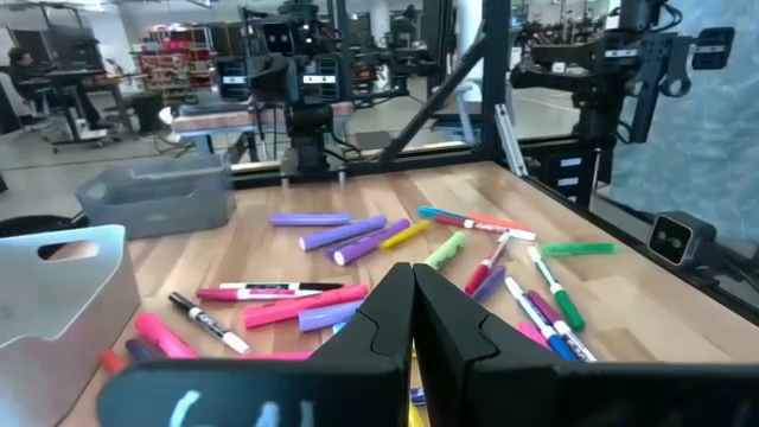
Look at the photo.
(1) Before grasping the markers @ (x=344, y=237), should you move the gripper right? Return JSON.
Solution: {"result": false}
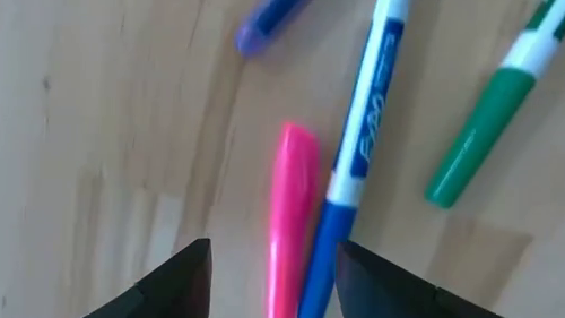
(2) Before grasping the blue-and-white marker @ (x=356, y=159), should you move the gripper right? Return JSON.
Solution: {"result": true}
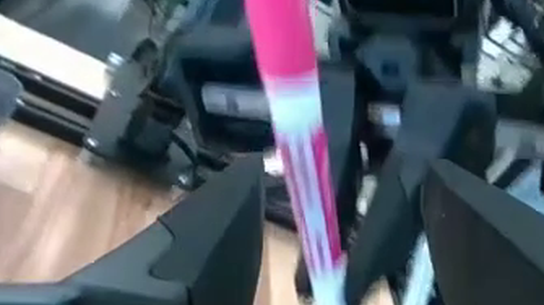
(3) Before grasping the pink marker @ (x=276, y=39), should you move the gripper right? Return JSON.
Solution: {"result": false}
